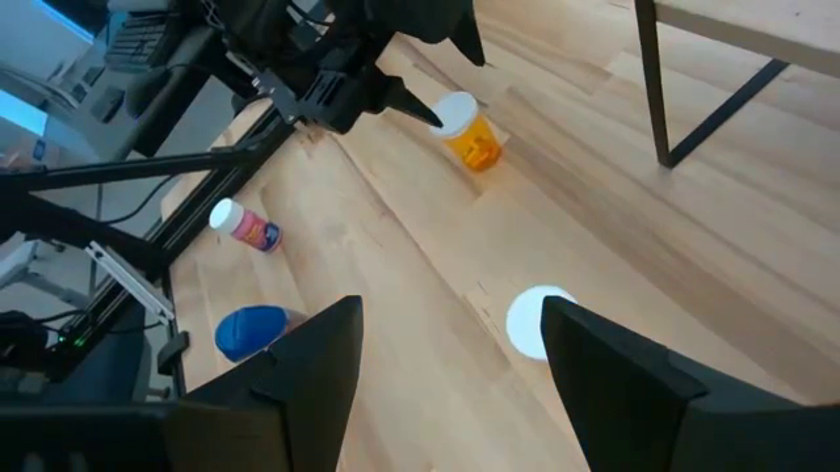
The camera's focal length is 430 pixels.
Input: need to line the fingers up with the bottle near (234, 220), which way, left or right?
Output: Left
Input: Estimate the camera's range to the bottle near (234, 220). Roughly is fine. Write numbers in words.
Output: Forty-eight centimetres
